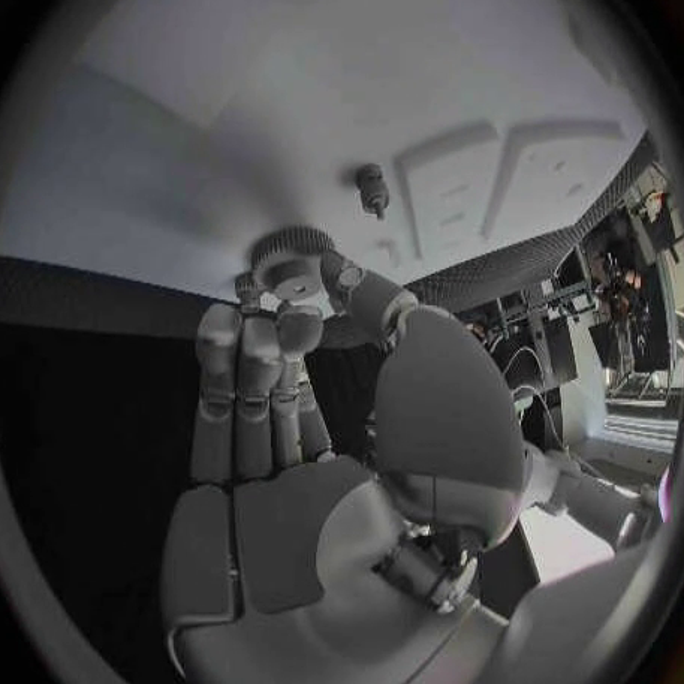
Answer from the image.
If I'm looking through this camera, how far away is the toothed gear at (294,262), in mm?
The toothed gear at (294,262) sits about 118 mm away.

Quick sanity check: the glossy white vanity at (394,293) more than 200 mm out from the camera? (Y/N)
There isn't a glossy white vanity in this view.

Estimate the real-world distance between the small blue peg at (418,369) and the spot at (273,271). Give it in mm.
The camera can't see the small blue peg from here.

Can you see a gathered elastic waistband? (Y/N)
N.

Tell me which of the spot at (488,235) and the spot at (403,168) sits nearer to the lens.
The spot at (403,168) is closest.

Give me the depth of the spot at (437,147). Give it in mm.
I'd estimate 71 mm.

